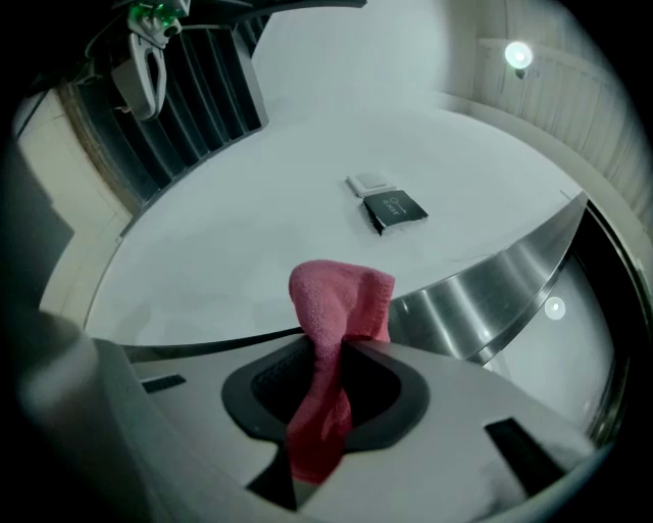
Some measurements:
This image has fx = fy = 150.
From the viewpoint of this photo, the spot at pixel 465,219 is 207 millimeters away.
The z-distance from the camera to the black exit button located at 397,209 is 235 millimeters.
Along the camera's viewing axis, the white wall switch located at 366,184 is 291 millimeters out.
